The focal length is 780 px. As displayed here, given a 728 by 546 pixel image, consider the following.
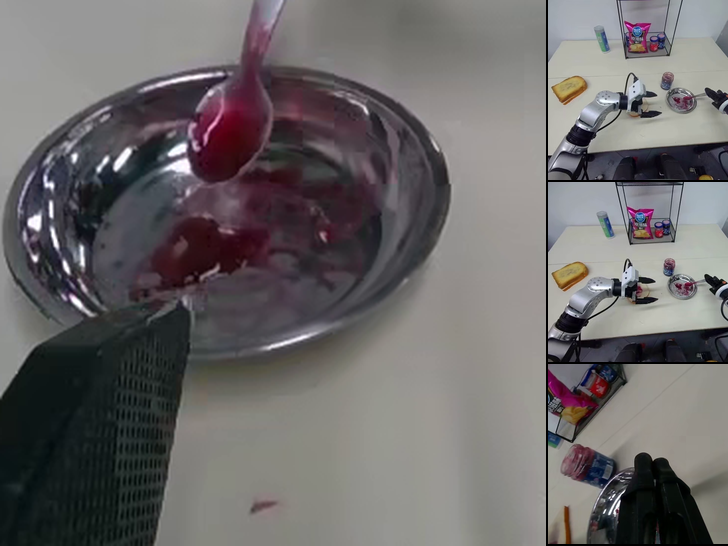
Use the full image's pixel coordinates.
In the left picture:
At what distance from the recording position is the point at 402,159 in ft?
0.83

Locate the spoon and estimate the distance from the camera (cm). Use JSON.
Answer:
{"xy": [262, 42], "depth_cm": 27.2}

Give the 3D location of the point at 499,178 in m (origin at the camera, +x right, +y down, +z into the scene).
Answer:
(0.081, -0.034, 0.274)

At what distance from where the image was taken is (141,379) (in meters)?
0.09

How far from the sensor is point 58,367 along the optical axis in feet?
0.26

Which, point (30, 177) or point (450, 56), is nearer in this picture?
point (30, 177)

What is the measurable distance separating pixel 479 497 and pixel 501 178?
126 mm

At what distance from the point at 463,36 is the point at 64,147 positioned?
0.18 metres

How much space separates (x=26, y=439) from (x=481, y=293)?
0.622ft

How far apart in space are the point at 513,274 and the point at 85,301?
129 mm

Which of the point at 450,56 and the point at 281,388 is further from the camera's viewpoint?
the point at 450,56

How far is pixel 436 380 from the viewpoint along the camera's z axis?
0.714 ft

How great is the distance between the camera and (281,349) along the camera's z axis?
214mm

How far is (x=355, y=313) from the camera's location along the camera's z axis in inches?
8.58

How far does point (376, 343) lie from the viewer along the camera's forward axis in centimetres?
22.9

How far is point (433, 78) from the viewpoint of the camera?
1.055 feet

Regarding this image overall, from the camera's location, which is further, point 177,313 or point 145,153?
point 145,153

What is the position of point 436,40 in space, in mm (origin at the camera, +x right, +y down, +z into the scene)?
(73, -104, 343)
